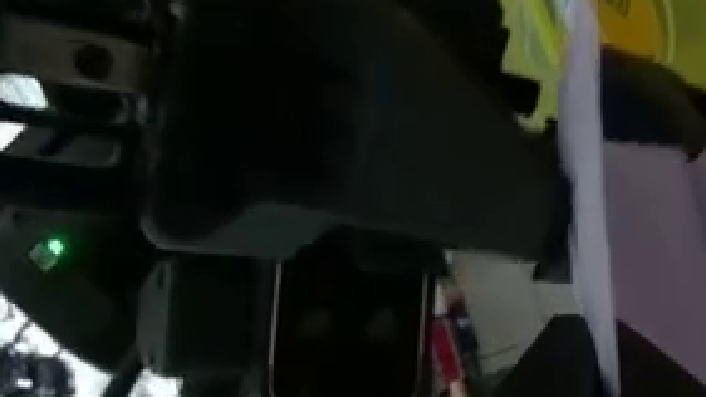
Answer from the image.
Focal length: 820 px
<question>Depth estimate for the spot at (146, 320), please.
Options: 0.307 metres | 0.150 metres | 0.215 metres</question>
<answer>0.215 metres</answer>
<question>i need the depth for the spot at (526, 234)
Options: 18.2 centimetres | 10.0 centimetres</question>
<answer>10.0 centimetres</answer>
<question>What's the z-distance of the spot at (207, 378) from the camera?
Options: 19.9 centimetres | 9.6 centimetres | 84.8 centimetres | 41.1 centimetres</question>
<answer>19.9 centimetres</answer>
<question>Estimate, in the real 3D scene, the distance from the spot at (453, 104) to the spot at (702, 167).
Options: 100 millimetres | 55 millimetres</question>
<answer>55 millimetres</answer>
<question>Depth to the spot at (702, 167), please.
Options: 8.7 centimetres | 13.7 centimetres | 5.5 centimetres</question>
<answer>13.7 centimetres</answer>
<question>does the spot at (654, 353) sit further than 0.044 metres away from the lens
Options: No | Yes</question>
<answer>Yes</answer>
